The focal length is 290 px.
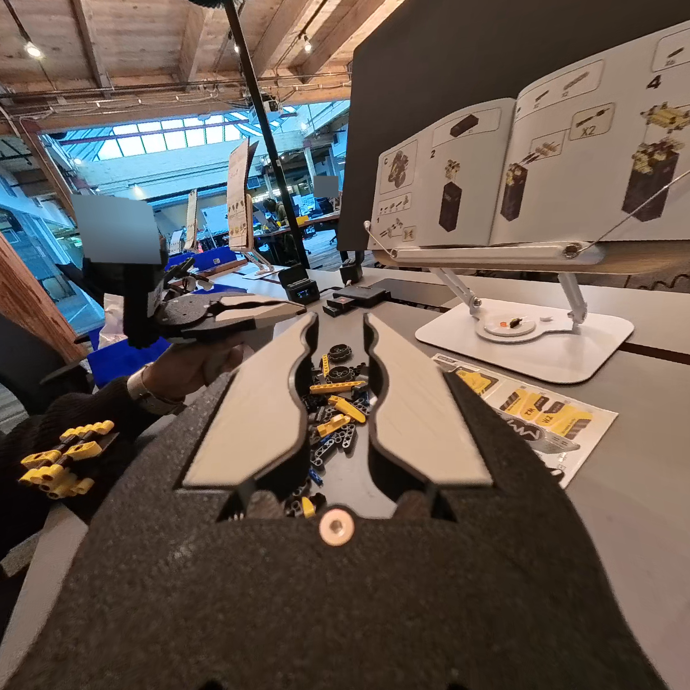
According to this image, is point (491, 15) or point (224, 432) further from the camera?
point (491, 15)

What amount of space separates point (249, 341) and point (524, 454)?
317mm

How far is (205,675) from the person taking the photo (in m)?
0.037

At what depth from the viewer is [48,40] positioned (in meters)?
3.450

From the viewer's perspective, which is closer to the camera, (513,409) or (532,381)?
(513,409)

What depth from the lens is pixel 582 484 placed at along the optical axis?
8.17 inches

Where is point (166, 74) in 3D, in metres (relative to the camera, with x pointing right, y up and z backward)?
(-2.899, 4.384, -4.694)

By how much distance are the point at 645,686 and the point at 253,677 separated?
0.053 m

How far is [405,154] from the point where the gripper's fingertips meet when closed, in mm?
303

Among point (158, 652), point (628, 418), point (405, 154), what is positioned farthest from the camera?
point (405, 154)

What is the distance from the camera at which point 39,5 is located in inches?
119.91

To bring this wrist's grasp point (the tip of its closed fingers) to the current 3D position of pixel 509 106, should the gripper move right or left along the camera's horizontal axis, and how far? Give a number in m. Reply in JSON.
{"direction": "right", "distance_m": 0.147}

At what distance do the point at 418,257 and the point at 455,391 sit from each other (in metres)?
0.277

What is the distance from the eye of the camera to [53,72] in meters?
3.915

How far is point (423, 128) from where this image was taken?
33.2 centimetres

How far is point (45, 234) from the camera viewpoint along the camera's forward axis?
16.301 feet

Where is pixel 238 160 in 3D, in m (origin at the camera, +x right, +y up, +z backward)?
(-0.482, 0.833, -1.306)

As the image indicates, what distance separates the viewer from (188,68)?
4.418m

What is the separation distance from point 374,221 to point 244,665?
438 mm

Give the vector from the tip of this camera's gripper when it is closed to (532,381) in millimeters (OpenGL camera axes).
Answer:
(201, -54, -159)

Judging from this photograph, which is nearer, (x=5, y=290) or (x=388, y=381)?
(x=388, y=381)

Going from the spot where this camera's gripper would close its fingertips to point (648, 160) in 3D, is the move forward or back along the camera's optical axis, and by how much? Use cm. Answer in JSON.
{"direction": "forward", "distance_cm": 4.1}

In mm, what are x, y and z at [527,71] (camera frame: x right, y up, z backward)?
(154, 231, -245)

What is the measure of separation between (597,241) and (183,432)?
28.3cm

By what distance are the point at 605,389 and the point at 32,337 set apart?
1773 millimetres

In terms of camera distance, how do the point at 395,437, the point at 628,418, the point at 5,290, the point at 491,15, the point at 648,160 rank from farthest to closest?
the point at 5,290
the point at 491,15
the point at 628,418
the point at 648,160
the point at 395,437

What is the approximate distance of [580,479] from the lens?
212 mm
